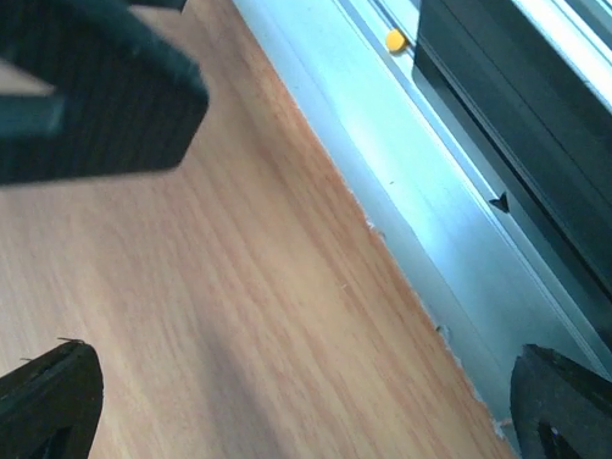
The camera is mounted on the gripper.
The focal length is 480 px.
The distance from the camera to the spot at 560,366 comes out to 8.3 cm.
The distance from the camera to the spot at 359,110 comes out to 11.3 cm.
The distance from the camera to the spot at 295,259 comes out to 11.9 cm.
The distance from the camera to the spot at 451,259 comes out to 10.4 cm.
The distance from the camera to the spot at 429,228 comes out to 10.6 cm.
